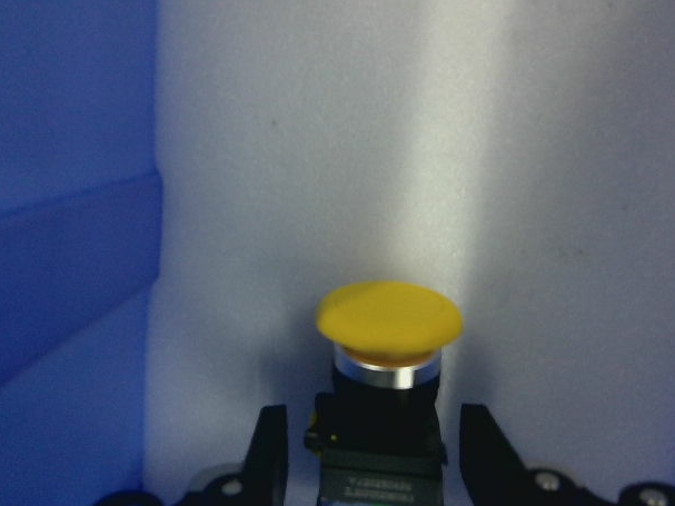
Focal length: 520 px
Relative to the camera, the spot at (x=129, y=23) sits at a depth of 5.0 inches.
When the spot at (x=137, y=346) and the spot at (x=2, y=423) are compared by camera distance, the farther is the spot at (x=137, y=346).
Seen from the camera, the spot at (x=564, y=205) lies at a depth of 5.9 inches.
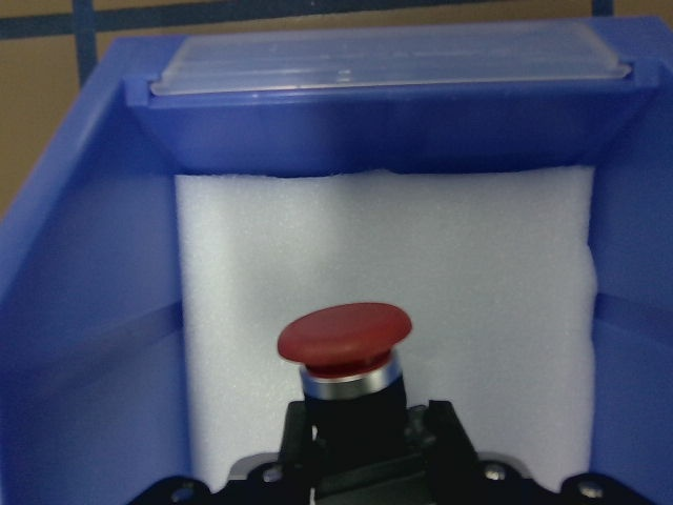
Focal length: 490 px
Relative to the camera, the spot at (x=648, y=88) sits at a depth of 6.2 inches.
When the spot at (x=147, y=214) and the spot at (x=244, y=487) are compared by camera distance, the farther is the spot at (x=147, y=214).
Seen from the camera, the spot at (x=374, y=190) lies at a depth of 7.9 inches.
